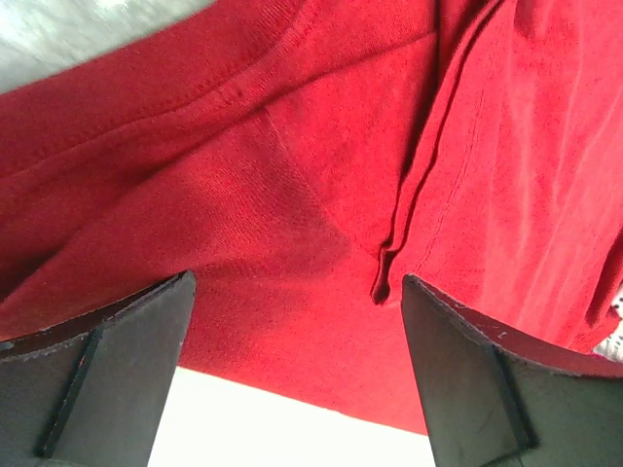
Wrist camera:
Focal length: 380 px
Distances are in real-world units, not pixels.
Operator: Determine the distance from the point at (310, 34) to the point at (549, 121).
Robot: about 7.1in
Operator: What's the camera depth reading for the point at (189, 323)?
Robot: about 5.8in
Operator: Can you tell me which is farther away, the point at (329, 341) or the point at (499, 283)?
Robot: the point at (499, 283)
Operator: I'm wondering how far the point at (375, 292) is from the point at (329, 341).
Robot: about 1.5in
Operator: I need to know if the point at (375, 292) is closer than 16in to the camera.
Robot: yes
Operator: What's the depth to the point at (310, 34)?
Robot: about 5.0in
